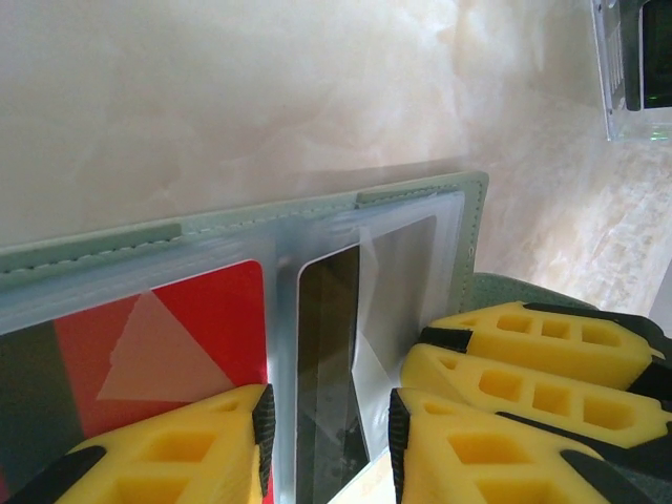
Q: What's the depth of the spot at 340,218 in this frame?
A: 9.6 cm
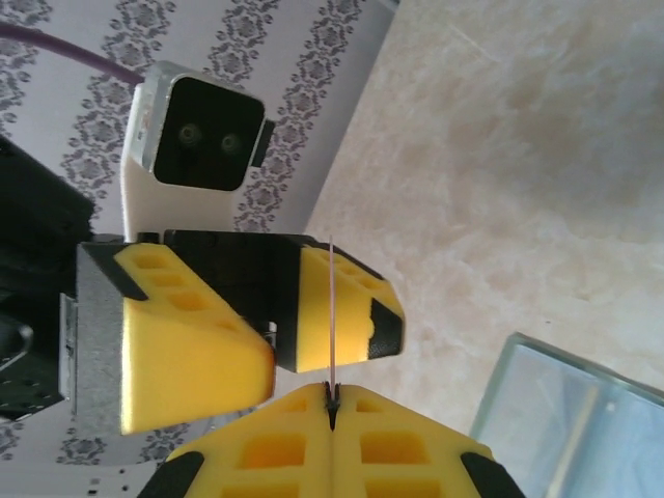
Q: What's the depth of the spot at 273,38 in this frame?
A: 66.2 cm
